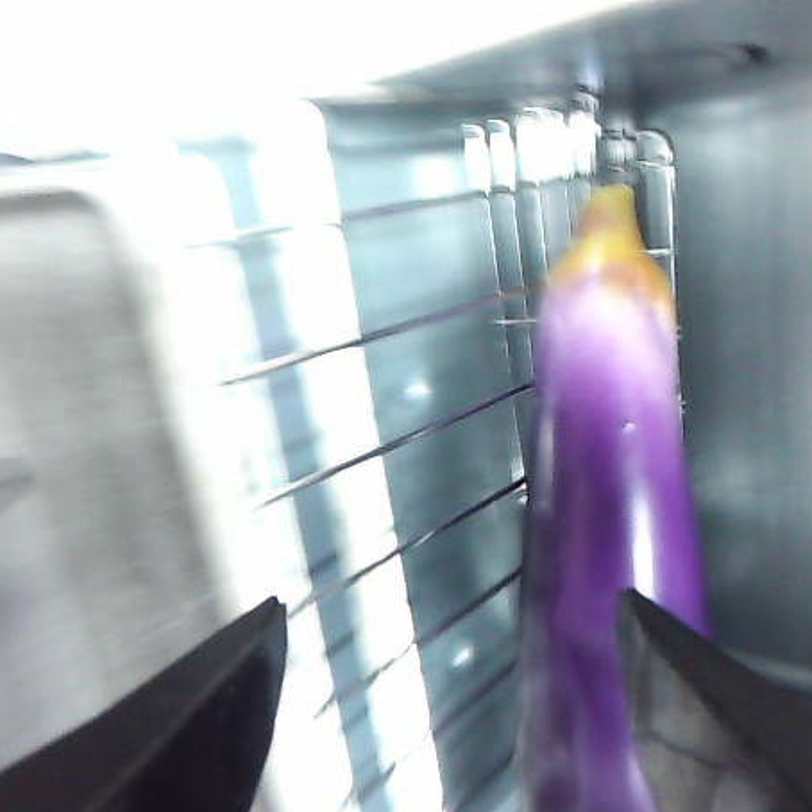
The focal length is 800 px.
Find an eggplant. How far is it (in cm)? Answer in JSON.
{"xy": [607, 539], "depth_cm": 17.6}
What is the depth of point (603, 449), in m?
0.179
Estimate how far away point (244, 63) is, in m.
0.171
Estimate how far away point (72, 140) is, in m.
0.181
